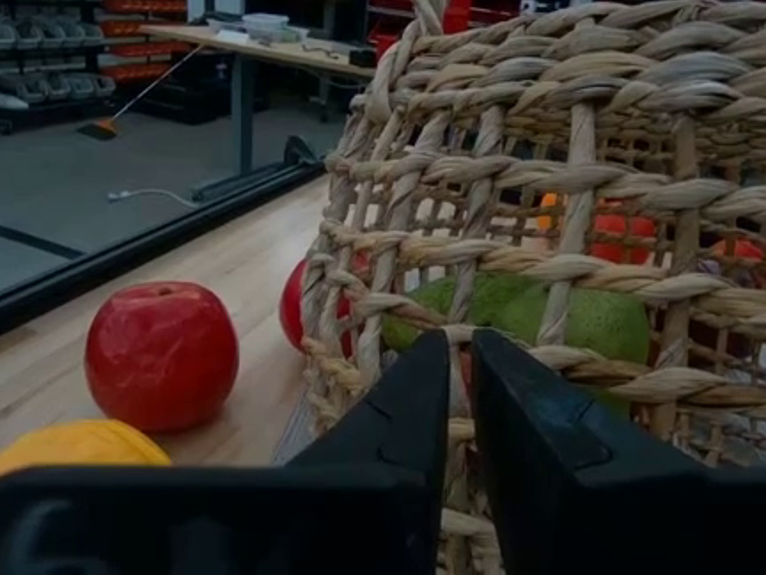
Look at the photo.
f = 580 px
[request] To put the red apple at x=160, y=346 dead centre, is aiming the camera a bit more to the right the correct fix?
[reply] no
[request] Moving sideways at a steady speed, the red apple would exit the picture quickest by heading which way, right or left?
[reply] left
